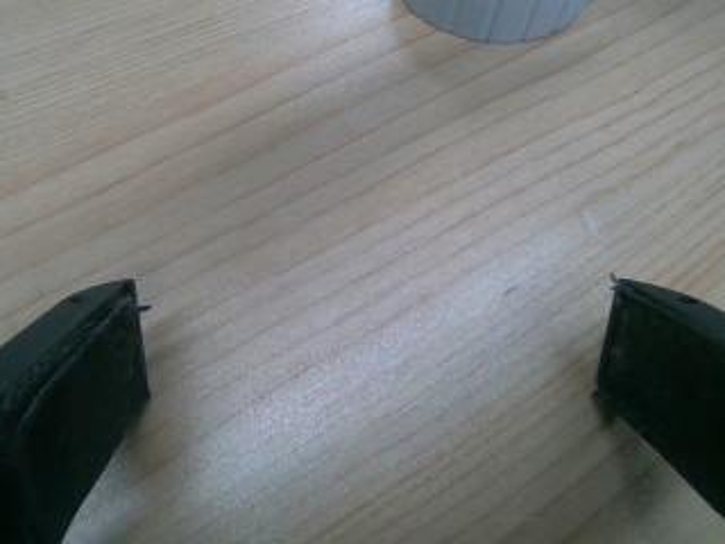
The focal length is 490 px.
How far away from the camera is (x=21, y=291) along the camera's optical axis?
10.1 cm

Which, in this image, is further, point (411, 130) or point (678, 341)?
point (411, 130)

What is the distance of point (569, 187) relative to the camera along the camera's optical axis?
12.2cm

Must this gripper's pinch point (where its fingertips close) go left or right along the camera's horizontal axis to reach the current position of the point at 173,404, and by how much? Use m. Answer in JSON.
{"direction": "left", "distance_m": 0.036}

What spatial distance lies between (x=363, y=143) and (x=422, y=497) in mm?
81

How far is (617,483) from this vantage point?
93 mm

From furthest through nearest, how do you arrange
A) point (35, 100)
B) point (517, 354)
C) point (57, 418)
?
point (35, 100)
point (517, 354)
point (57, 418)

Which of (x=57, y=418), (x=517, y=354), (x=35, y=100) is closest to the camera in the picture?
(x=57, y=418)

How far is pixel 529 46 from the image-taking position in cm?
14.2

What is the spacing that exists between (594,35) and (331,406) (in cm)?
12.8

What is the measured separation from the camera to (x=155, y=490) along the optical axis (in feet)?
0.283

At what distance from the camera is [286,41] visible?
13.8cm

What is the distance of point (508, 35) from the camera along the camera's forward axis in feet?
0.459

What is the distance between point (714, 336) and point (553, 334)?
3.5cm

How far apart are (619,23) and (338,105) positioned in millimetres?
87

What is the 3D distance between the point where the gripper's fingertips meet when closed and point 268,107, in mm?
57

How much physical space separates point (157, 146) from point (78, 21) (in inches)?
2.20

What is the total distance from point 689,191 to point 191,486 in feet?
0.422

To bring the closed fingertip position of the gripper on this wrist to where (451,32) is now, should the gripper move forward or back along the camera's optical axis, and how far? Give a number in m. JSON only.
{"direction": "forward", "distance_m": 0.028}

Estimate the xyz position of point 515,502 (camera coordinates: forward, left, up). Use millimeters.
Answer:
(91, -27, -41)

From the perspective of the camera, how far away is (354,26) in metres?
0.142

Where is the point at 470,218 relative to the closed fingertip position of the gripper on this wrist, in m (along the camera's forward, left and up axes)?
(0.002, -0.026, 0.020)

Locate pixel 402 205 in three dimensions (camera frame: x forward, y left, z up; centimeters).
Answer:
(11.7, -0.9, 1.6)

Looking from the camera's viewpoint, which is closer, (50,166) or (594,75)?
(50,166)

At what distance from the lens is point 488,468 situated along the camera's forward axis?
0.305 ft

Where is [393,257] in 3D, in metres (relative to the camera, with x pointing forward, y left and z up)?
(0.110, -0.006, 0.003)

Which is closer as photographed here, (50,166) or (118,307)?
(118,307)
